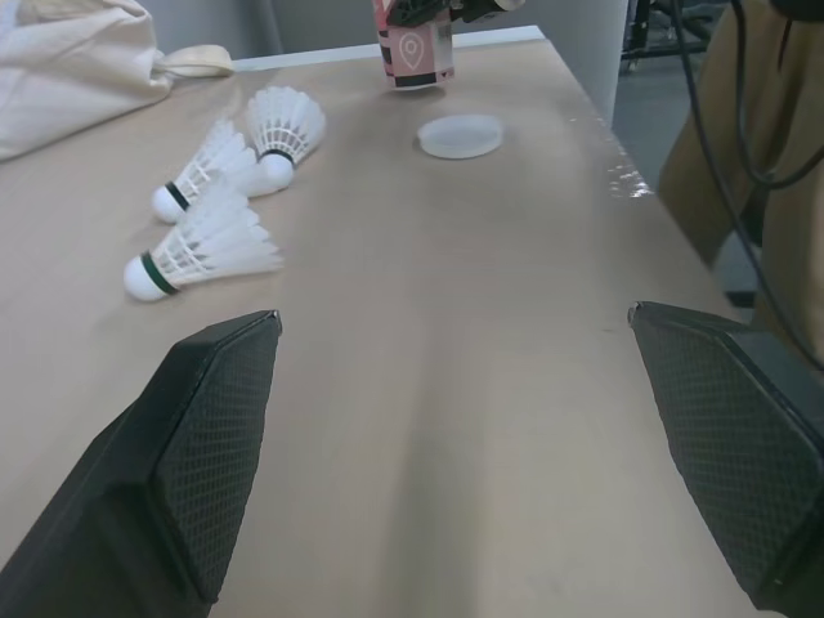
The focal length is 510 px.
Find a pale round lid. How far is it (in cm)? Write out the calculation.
Location: (453, 135)
Edges: (419, 137), (502, 137)
Size in pixels = 502 - 419 = 83 px
Actual size ~ 6.8 cm
Distance from the camera = focal length * actual size / size in pixels = 510 * 6.8 / 83 = 41.8 cm
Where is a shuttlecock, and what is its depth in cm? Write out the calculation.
Location: (287, 122)
Edges: (248, 108), (309, 153)
Size in pixels = sqrt((309 - 248)**2 + (153 - 108)**2) = 76 px
Actual size ~ 5.8 cm
Distance from the camera = focal length * actual size / size in pixels = 510 * 5.8 / 76 = 38.9 cm
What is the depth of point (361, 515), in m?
0.169
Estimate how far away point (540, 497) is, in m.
0.167
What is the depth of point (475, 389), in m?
0.208
